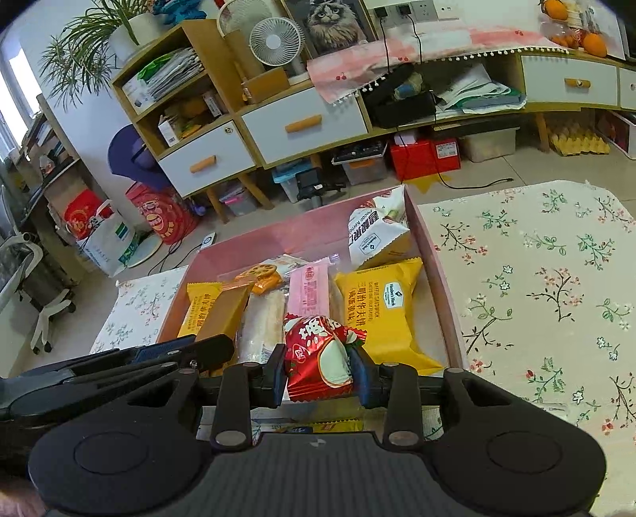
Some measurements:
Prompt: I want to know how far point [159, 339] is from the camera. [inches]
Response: I'd estimate 9.6 inches.

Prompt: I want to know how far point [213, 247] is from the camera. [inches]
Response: I'd estimate 12.8 inches.

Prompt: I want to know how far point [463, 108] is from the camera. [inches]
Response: I'd estimate 27.2 inches.

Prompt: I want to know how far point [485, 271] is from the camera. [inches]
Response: I'd estimate 8.6 inches.

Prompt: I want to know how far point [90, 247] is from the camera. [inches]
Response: I'd estimate 48.4 inches.

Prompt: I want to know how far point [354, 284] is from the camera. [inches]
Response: I'd estimate 8.3 inches.

